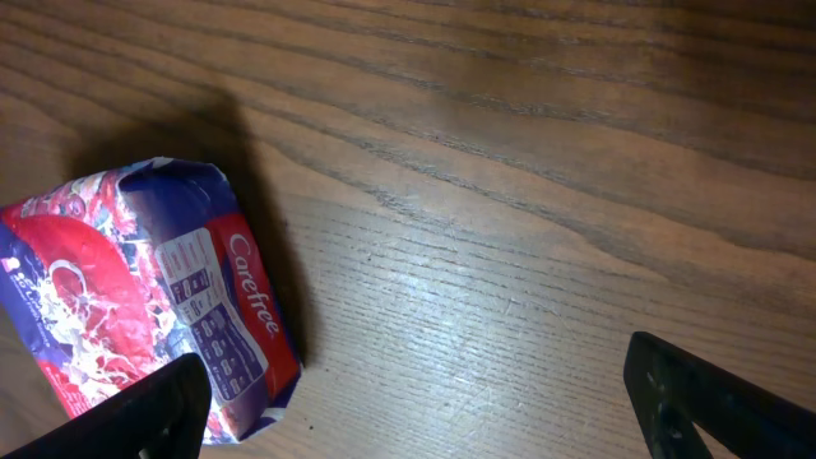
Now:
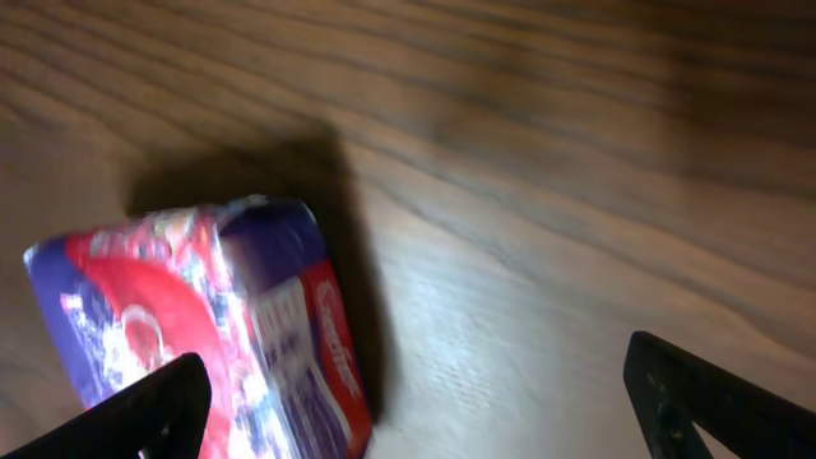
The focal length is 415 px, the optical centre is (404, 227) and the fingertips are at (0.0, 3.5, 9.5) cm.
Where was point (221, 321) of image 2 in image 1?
[132, 265]
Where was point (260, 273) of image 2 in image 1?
[165, 221]
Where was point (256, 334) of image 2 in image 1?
[163, 274]
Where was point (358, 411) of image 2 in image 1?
[277, 346]
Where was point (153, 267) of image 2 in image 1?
[72, 223]
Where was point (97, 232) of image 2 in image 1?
[28, 200]
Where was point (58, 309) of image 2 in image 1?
[3, 273]
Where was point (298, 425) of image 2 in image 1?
[211, 353]
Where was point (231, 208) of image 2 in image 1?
[134, 167]
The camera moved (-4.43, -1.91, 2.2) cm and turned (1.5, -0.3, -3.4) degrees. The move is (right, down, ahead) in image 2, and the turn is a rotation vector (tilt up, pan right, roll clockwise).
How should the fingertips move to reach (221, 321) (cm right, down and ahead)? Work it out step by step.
Same point in image 1: (132, 265)
Lens distortion: small
Corrected for the turn = (132, 265) rotated by (-1.5, 0.3, 3.4) degrees = (132, 260)
Shift in x = 132 − 221 = -89 px
Pixels from centre = 132 − 404 = -272 px
Depth = (focal length × move right − pixels from centre × move ahead) / shift = (415 × (-4.43) − (-272) × 2.2) / (-89) = (-1838.45 − (-598.4)) / (-89) = -1240.05 / (-89) = 13.9 cm
Right of the camera = (x − centre x) × depth / focal length = (221 − 404) × 13.9 / 415 = -6.1 cm
Down from the camera = (y − centre y) × depth / focal length = (321 − 227) × 13.9 / 415 = 3.1 cm
Offset = (right, down, depth) − fingertips = (-6.1, 3.1, 13.9) − (0.0, 3.5, 9.5) = (-6.1, -0.4, 4.4) cm
Would closing now pinch that exact spot? no
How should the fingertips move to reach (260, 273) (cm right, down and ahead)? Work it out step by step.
Same point in image 1: (165, 221)
Lens distortion: small
Corrected for the turn = (165, 221) rotated by (-1.5, 0.3, 3.4) degrees = (168, 218)
Shift in x = 168 − 260 = -92 px
Pixels from centre = 168 − 404 = -236 px
Depth = (focal length × move right − pixels from centre × move ahead) / shift = (415 × (-4.43) − (-236) × 2.2) / (-92) = (-1838.45 − (-519.2)) / (-92) = -1319.25 / (-92) = 14.3 cm
Right of the camera = (x − centre x) × depth / focal length = (260 − 404) × 14.3 / 415 = -5.0 cm
Down from the camera = (y − centre y) × depth / focal length = (273 − 227) × 14.3 / 415 = 1.6 cm
Offset = (right, down, depth) − fingertips = (-5.0, 1.6, 14.3) − (0.0, 3.5, 9.5) = (-5.0, -1.9, 4.8) cm
Would closing now pinch that exact spot? no
